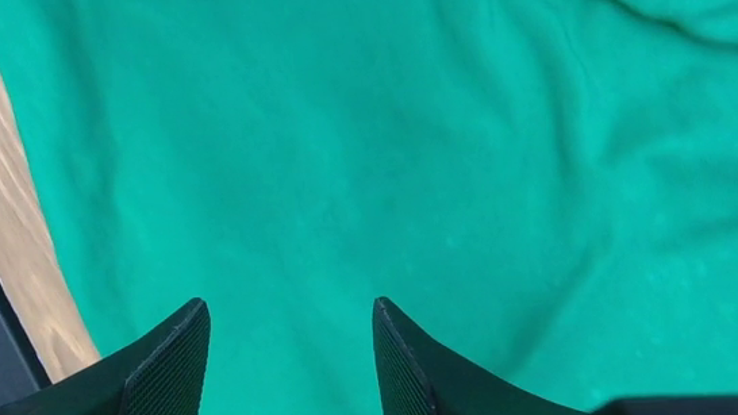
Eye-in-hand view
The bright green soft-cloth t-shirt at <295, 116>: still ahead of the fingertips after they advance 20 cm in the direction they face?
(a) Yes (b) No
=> (b)
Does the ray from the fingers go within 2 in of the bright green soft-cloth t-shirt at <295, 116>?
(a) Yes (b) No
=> (a)
